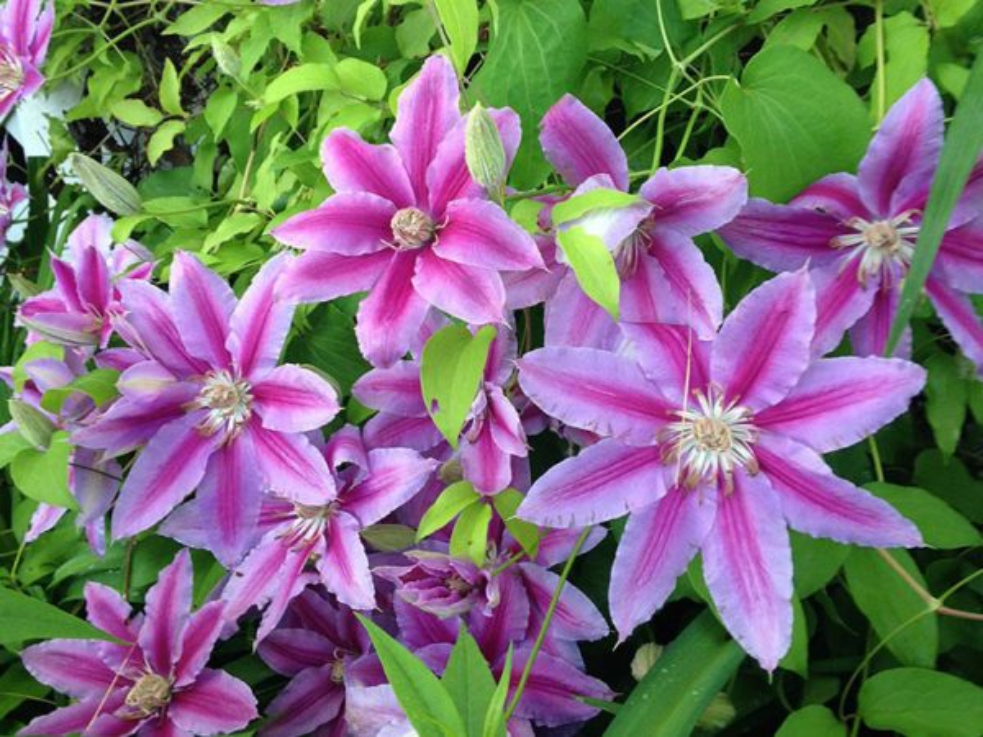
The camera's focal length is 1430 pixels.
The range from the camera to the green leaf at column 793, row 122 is 54.0 cm.
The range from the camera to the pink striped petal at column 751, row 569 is 52.1 cm.
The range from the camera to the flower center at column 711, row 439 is 53.7 cm.
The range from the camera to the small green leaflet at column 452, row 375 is 55.1 cm.
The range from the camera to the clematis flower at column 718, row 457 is 54.1 cm.
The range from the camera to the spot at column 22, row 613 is 56.5 cm.
